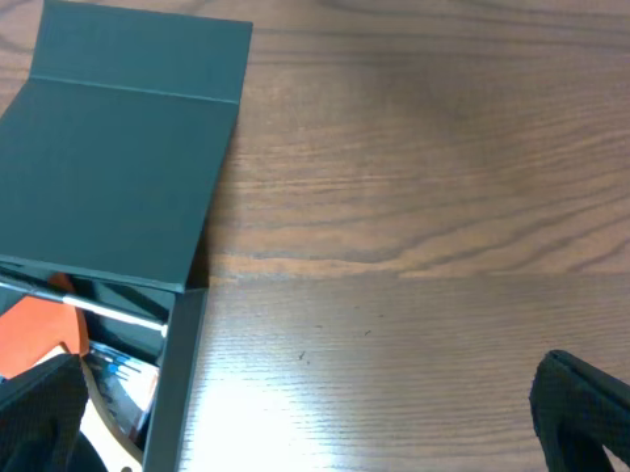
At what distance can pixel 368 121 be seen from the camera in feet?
1.254

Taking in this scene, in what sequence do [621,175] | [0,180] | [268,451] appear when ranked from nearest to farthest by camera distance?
[0,180] < [268,451] < [621,175]

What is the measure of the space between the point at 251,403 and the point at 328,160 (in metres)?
0.221

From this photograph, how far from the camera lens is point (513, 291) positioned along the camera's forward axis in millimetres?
374

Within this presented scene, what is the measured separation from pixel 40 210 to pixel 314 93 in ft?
0.806

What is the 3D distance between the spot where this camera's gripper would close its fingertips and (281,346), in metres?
0.279

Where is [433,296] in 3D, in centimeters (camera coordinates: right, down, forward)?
(10.1, 5.2, 37.2)

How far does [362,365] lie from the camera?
14.44 inches

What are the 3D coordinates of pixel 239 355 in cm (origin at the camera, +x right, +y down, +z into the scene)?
(-6.6, 10.4, 36.5)

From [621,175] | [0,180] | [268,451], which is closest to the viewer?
[0,180]

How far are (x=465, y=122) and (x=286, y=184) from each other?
0.546 ft

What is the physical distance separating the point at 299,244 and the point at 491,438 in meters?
0.228

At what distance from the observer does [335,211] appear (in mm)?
376

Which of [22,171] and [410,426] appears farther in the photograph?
[410,426]

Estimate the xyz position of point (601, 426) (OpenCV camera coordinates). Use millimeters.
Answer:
(46, 31, 72)

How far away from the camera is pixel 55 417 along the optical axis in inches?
3.04

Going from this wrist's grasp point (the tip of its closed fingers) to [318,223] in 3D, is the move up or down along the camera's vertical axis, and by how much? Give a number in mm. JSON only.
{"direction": "up", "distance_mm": 45}

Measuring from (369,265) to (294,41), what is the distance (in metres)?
0.213

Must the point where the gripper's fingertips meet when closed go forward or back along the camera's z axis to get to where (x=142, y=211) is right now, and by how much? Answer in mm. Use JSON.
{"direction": "forward", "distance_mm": 219}

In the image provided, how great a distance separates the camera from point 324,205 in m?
0.376

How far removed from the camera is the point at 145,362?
1.171ft

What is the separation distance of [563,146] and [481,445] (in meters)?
0.266

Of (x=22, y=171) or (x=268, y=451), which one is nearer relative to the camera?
(x=22, y=171)

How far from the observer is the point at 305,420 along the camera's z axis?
1.189ft

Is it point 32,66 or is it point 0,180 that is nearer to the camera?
point 0,180

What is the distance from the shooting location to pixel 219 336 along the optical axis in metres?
0.366

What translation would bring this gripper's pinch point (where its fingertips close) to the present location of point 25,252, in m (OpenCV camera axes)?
(-0.198, -0.023, 0.192)
